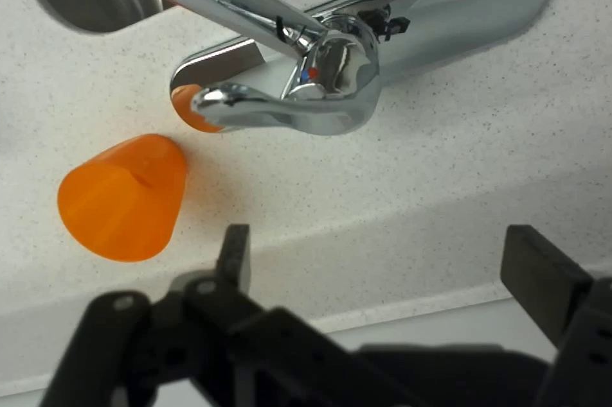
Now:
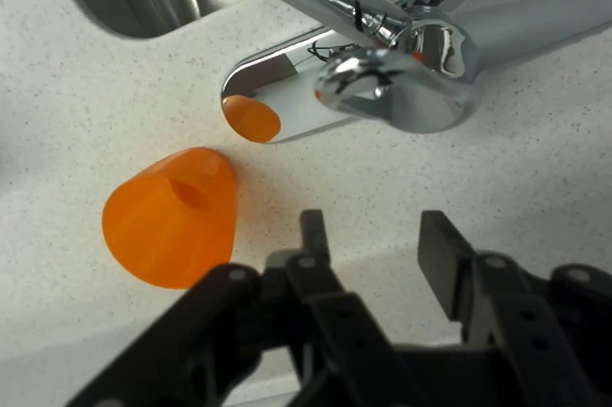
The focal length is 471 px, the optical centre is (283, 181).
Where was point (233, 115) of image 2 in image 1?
[181, 107]
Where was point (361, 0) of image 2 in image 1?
[283, 16]
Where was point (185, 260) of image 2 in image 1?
[135, 236]
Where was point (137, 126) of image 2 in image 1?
[96, 113]
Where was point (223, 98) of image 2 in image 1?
[172, 90]
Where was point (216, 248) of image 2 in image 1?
[164, 229]
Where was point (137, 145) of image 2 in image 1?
[97, 130]
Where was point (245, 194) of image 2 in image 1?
[195, 177]
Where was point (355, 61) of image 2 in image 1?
[220, 93]
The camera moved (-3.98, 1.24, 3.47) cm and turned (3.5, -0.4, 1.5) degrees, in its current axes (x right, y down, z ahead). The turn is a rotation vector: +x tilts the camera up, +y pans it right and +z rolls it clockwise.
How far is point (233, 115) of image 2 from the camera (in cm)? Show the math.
In image 1: (181, 107)
Lens distortion: small
Corrected for the turn = (181, 107) rotated by (-3.5, 0.4, -1.5) degrees = (184, 139)
Disparity in x = 184 - 233 = -49 px
Pixels from centre = 184 - 283 = -99 px
Depth = (focal length * move right - pixels from centre * move ahead) / disparity = (471 * (-3.98) - (-99) * 3.47) / (-49) = (-1874.58 - (-343.53)) / (-49) = -1531.05 / (-49) = 31.2 cm
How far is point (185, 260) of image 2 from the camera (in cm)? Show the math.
In image 1: (135, 236)
Lens distortion: small
Corrected for the turn = (135, 236) rotated by (-3.5, 0.4, -1.5) degrees = (139, 269)
Disparity in x = 139 - 185 = -46 px
Pixels from centre = 139 - 283 = -144 px
Depth = (focal length * move right - pixels from centre * move ahead) / disparity = (471 * (-3.98) - (-144) * 3.47) / (-46) = (-1874.58 - (-499.68)) / (-46) = -1374.9 / (-46) = 29.9 cm
